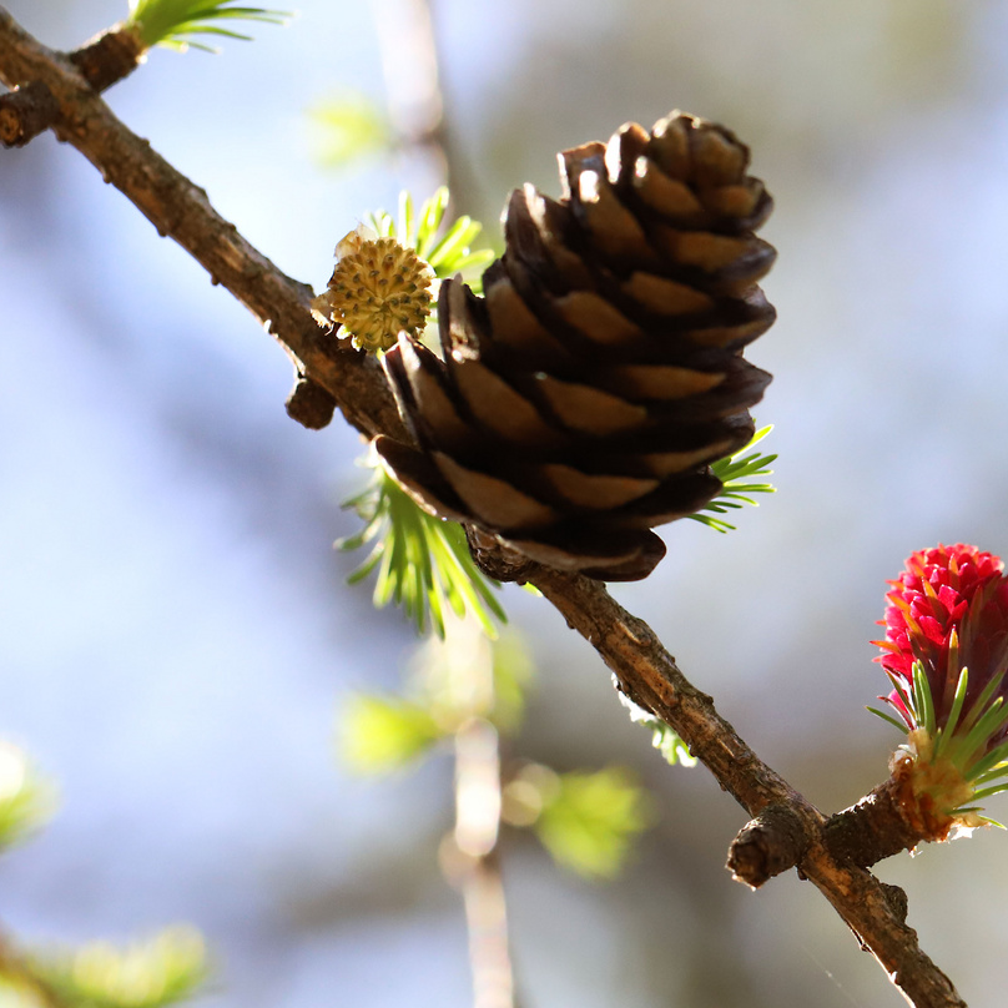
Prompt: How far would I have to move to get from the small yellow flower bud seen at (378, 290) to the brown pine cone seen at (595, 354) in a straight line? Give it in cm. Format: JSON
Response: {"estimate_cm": 2.2}

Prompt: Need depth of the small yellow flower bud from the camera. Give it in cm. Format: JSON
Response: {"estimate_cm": 11.0}

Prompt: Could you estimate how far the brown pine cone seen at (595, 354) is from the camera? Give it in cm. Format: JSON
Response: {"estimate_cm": 9.8}

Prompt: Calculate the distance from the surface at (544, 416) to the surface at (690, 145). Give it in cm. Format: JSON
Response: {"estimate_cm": 2.0}

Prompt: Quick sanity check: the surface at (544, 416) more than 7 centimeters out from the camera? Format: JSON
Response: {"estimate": true}

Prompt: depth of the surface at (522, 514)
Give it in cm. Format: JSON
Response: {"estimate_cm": 9.7}

